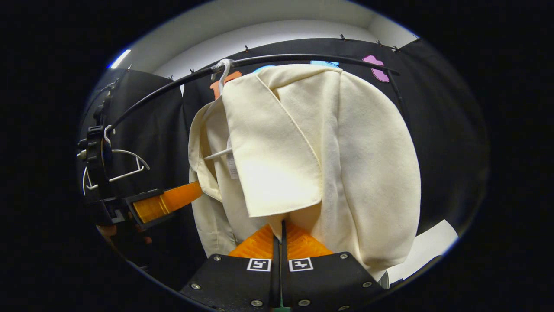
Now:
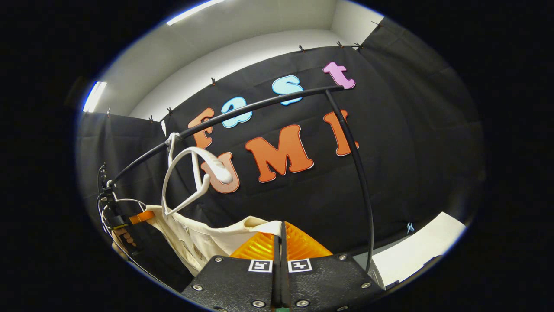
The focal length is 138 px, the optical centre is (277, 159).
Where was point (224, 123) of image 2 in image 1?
hidden
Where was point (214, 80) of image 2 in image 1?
[247, 48]
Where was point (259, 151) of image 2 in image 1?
hidden
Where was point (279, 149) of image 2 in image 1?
hidden
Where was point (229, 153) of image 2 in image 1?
hidden
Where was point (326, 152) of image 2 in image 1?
hidden
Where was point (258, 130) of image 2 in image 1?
hidden
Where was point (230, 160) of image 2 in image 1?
hidden
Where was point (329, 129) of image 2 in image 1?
hidden
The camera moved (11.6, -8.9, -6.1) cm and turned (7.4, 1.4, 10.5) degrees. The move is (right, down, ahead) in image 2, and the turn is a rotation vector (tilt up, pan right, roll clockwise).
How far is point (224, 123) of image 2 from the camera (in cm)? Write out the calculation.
In image 1: hidden, so can't triangulate
Depth by eye ~ 88.5 cm
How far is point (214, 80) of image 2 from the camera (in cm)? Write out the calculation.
In image 1: (247, 48)
Lens distortion: too large to triangulate
Depth by eye ~ 97.3 cm
